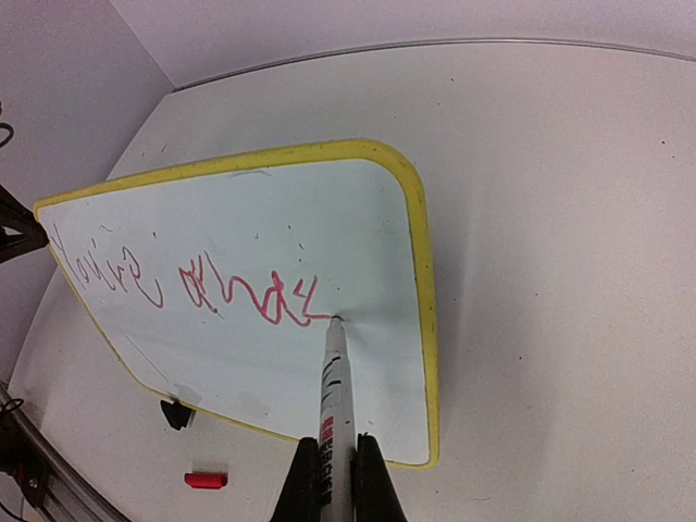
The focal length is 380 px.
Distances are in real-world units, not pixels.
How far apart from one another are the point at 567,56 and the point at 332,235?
490 millimetres

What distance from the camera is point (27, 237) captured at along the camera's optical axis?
0.235m

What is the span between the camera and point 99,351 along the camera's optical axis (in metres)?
0.411

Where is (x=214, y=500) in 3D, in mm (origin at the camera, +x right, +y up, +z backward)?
(-112, -212, -273)

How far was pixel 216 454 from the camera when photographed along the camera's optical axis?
29.6 cm

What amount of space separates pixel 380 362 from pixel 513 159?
0.282 meters

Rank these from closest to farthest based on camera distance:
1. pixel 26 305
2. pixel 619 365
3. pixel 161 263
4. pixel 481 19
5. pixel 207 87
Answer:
1. pixel 161 263
2. pixel 619 365
3. pixel 481 19
4. pixel 26 305
5. pixel 207 87

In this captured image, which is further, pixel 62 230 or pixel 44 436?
pixel 44 436

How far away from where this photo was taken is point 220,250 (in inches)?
6.43

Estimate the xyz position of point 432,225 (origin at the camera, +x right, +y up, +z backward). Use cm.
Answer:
(8.4, 3.4, -33.9)

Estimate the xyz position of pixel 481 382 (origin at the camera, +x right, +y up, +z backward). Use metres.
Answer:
(0.105, -0.090, -0.258)

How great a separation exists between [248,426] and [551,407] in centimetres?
23.5

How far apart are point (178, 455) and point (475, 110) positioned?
48.8 cm

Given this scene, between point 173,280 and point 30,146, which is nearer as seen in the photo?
point 173,280

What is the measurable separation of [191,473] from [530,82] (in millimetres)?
568

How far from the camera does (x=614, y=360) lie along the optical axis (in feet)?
0.738

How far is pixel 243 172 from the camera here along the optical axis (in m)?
0.134

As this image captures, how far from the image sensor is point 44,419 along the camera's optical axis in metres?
0.392

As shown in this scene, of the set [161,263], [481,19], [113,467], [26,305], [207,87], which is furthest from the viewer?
[207,87]

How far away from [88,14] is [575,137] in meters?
0.875

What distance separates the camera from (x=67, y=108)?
1.796 feet

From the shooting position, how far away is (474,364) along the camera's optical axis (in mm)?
266

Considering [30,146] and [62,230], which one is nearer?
[62,230]
